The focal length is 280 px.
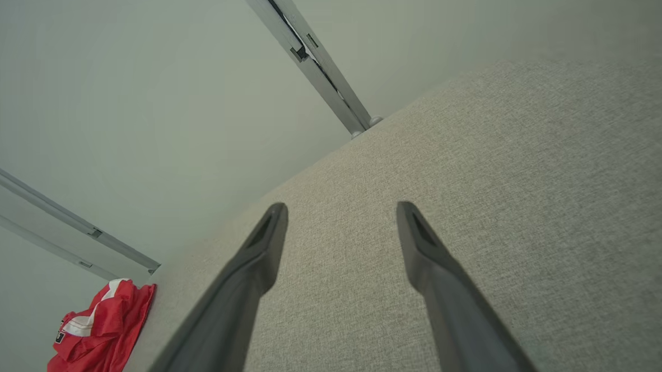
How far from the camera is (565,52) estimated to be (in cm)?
25.5

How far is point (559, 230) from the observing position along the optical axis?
164mm

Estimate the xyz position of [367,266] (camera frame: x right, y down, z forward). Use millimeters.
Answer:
(30, 67, 230)

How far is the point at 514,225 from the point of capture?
0.597 feet

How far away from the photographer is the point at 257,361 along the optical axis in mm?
239

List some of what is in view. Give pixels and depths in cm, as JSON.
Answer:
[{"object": "garment", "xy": [97, 339], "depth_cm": 41.0}]

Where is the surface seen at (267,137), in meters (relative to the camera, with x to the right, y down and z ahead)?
(-0.165, -0.127, 0.729)

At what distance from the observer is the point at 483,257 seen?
18.1 cm

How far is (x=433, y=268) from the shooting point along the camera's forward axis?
79 millimetres

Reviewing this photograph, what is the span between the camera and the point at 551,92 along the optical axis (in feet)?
0.777

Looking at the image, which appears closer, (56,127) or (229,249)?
(229,249)

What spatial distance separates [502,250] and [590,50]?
21.4cm

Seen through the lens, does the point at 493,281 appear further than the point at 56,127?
No

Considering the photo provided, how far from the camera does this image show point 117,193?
829mm

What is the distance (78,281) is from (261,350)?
938mm

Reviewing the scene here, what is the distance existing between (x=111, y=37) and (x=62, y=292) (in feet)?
2.449

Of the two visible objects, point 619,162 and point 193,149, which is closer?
point 619,162

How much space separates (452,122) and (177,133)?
67.5cm
